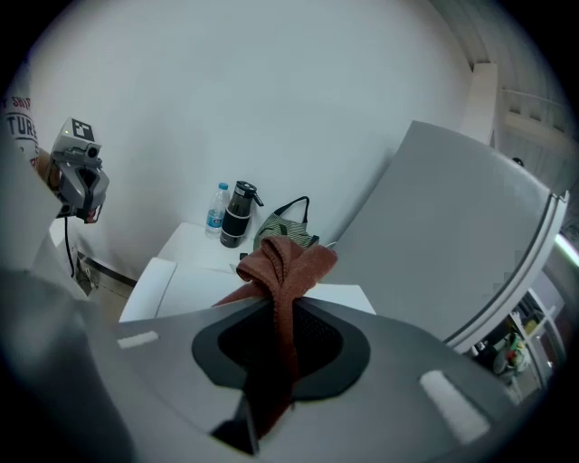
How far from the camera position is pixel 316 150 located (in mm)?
448

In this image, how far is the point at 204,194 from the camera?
1.531ft

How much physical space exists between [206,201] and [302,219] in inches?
15.95

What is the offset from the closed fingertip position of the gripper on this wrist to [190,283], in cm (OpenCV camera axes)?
(-8.6, -0.1, 0.3)

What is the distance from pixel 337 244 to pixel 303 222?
7.02 inches

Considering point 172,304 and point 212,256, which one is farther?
point 212,256

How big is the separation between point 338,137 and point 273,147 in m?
0.243

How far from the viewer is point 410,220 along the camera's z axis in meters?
0.323

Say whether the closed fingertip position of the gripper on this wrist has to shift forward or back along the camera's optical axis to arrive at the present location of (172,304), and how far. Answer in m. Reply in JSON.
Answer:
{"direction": "back", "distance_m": 0.020}

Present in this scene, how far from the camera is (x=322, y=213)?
59.9 centimetres

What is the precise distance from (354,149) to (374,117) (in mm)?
165

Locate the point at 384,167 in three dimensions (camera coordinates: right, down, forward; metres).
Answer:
(0.437, -0.279, 0.515)

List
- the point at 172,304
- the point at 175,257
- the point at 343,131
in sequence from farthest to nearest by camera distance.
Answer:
the point at 343,131 > the point at 175,257 > the point at 172,304

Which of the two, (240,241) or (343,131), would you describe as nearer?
(343,131)

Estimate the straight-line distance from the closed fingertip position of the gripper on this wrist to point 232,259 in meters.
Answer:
0.422

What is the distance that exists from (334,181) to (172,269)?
563mm

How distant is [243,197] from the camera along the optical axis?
419mm

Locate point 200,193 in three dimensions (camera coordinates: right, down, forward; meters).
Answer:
(-0.333, -0.134, 0.461)

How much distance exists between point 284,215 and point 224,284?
0.463m

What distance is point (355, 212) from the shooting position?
0.621 meters

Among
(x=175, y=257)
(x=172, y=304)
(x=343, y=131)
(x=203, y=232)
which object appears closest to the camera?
(x=172, y=304)

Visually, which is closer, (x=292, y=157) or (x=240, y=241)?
(x=292, y=157)

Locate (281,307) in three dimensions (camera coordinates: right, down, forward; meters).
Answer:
(-0.005, 0.059, 0.095)

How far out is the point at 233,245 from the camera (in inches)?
20.14

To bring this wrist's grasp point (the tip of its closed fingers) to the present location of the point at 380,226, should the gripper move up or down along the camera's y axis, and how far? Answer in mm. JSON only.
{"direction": "up", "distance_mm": 61}

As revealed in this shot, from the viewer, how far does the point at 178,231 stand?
17.66 inches

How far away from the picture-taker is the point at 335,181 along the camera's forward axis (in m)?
0.523
